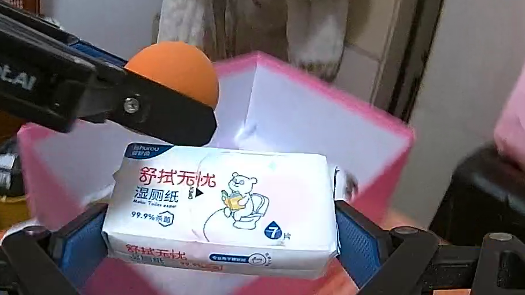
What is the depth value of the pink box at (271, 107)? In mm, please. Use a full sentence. Seen from the camera, the pink box at (271, 107) lies at a depth of 483 mm.
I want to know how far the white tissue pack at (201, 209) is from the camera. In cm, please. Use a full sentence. The distance between the lens and the white tissue pack at (201, 209) is 12.6 cm.
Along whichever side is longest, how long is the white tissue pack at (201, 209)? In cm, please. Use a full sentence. The span of the white tissue pack at (201, 209) along its longest direction is 6.9 cm.
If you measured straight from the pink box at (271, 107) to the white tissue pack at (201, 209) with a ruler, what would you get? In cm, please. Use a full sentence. Between the pink box at (271, 107) and the white tissue pack at (201, 209), the distance is 36.5 cm.
